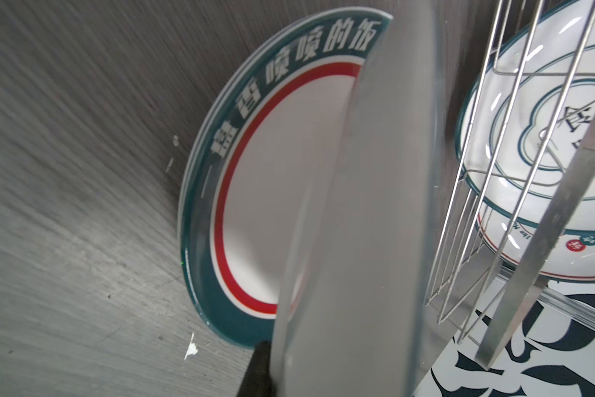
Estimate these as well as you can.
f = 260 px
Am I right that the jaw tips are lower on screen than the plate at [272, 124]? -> Yes.
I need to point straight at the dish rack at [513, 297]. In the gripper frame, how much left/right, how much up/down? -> The in-plane displacement from the gripper axis to the dish rack at [513, 297] amounts to 21.1 cm right and 8.4 cm down.
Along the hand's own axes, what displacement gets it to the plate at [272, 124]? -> Looks like 0.4 cm left, 6.6 cm up and 6.8 cm forward.
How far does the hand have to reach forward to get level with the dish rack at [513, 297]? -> Approximately 11.2 cm.
